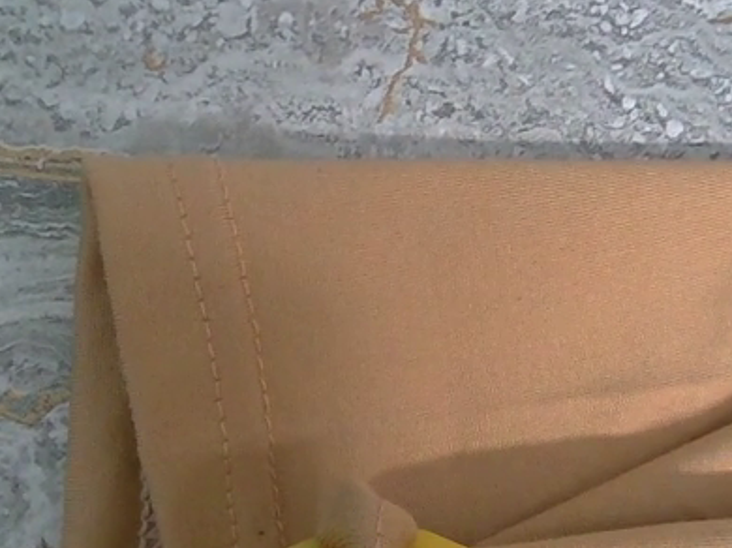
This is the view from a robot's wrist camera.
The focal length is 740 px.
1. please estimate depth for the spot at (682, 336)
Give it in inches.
4.8 inches
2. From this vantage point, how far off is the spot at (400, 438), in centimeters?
11.0 centimeters
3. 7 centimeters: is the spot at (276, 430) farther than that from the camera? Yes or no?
yes
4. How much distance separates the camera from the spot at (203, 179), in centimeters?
10.6 centimeters
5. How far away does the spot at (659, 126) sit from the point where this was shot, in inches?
5.0 inches
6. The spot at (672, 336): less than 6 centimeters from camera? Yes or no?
no
